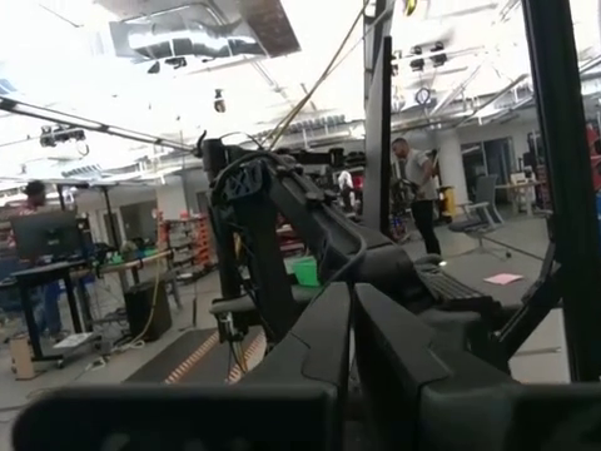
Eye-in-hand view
Under 1.8 ft from the camera, the point at (317, 249)?
=> Yes.
What depth does the camera see the point at (518, 293) at?
=> 2.7 ft.
i need the depth for the point at (327, 128)
=> 15.9 ft.
is the point at (254, 318) closer than 6 ft to the camera
=> Yes.
Who's farther from the camera here, the point at (425, 60) or the point at (100, 345)?
=> The point at (425, 60).
What's the distance from my viewpoint to the point at (400, 74)?
=> 15.9 ft.
How much distance lies between the point at (254, 318) and the point at (317, 249), point to point?
=> 2.1 ft.
